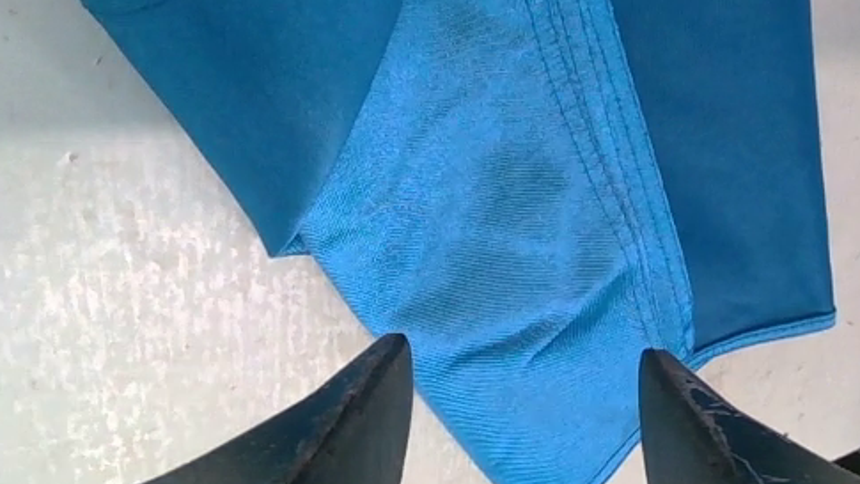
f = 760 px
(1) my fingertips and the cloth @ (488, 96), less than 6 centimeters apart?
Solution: No.
